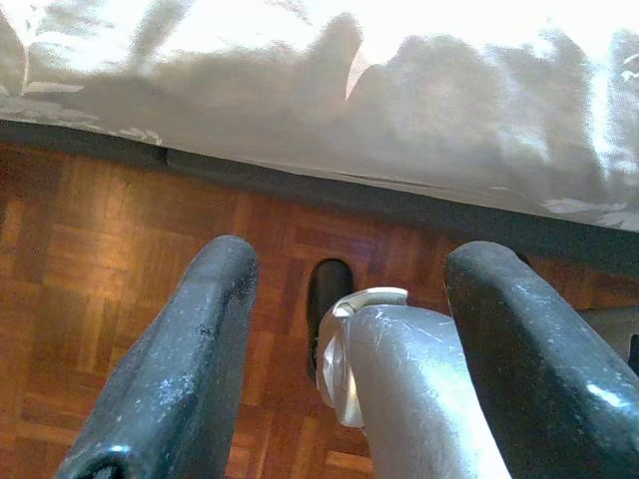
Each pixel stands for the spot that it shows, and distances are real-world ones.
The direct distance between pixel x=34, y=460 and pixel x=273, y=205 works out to 0.62 meters.
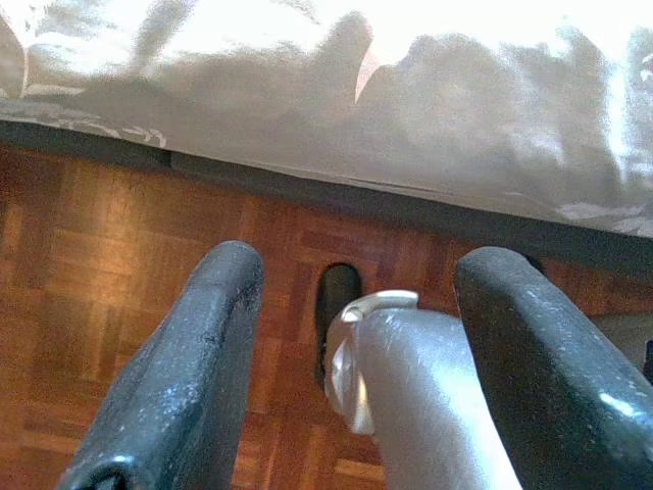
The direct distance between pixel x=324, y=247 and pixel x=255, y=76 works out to 0.49 meters.
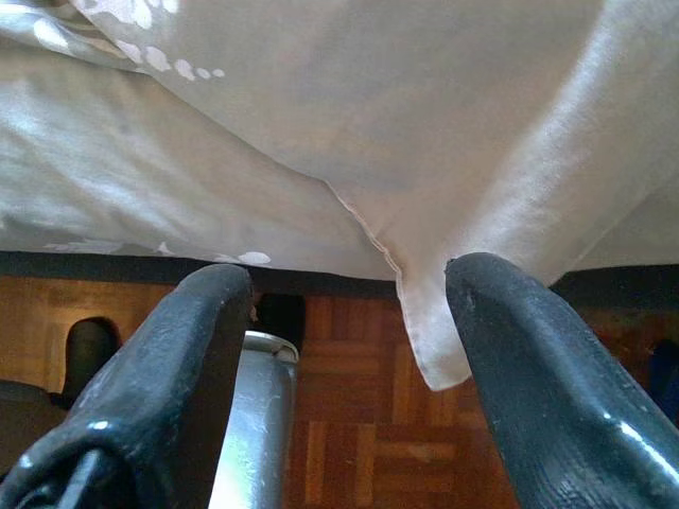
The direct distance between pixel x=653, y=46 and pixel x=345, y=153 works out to 0.10 meters.
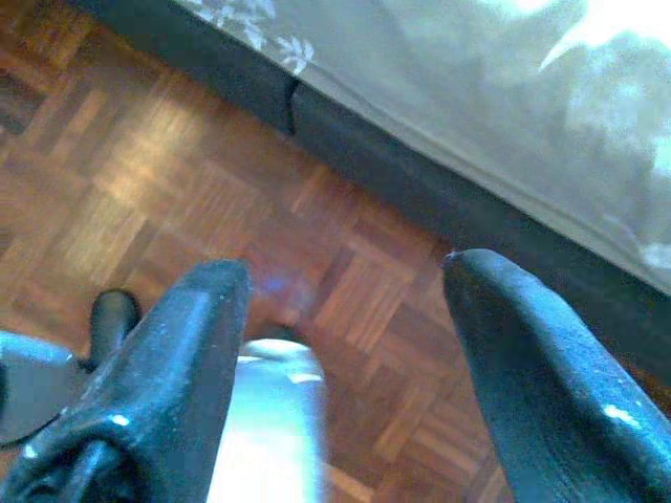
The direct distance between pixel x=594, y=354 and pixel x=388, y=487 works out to 0.74 meters.
